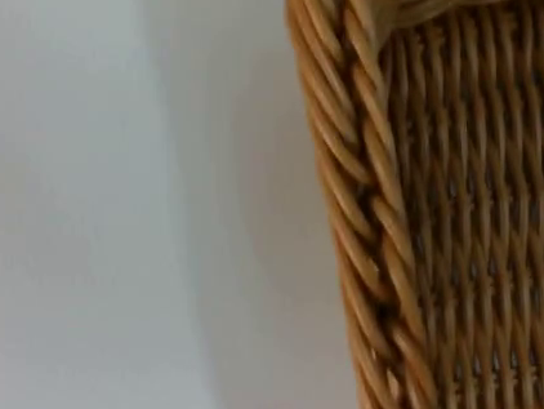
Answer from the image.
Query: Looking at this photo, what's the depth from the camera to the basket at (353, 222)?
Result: The camera is 15.1 centimeters from the basket at (353, 222).
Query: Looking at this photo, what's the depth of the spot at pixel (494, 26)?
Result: The camera is 21.3 centimeters from the spot at pixel (494, 26).
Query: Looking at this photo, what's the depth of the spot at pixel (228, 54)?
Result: The camera is 21.7 centimeters from the spot at pixel (228, 54).
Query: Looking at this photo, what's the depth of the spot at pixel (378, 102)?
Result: The camera is 15.1 centimeters from the spot at pixel (378, 102).
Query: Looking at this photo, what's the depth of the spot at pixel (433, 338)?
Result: The camera is 20.3 centimeters from the spot at pixel (433, 338).
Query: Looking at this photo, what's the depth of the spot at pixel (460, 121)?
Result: The camera is 20.8 centimeters from the spot at pixel (460, 121).
